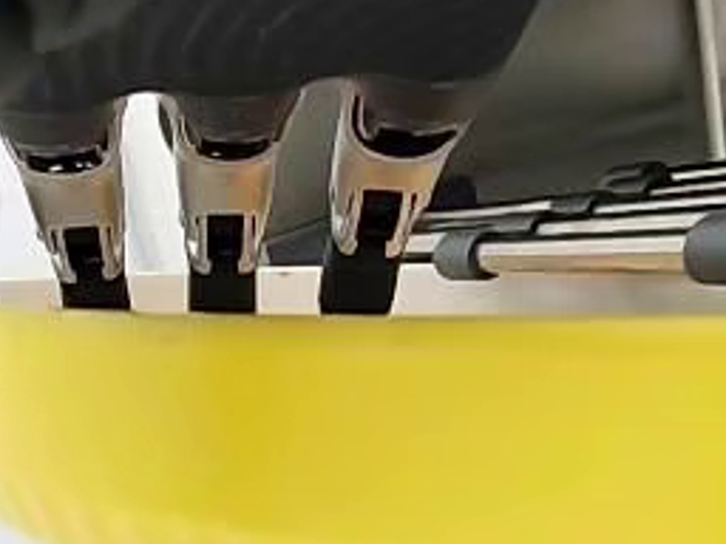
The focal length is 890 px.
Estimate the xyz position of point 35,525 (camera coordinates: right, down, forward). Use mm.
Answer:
(-49, 37, 126)

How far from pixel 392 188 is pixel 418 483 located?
6.4 centimetres

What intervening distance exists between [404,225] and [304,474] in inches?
2.67

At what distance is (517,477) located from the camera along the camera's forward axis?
3.82 inches

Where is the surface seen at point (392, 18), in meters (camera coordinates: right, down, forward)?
(0.002, -0.023, 0.093)

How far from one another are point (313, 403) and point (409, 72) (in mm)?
37

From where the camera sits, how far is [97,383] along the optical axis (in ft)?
0.36

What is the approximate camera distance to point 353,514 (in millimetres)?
102

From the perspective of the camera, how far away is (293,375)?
10.3 cm

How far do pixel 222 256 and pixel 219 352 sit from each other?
0.06m

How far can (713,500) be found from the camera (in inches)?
3.80

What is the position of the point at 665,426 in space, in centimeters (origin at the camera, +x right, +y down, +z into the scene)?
(2.9, 1.6, 9.4)

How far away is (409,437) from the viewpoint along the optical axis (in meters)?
0.10

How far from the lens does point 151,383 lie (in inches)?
4.21

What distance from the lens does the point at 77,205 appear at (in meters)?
0.15

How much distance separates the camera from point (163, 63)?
91mm

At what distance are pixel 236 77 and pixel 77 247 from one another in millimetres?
73
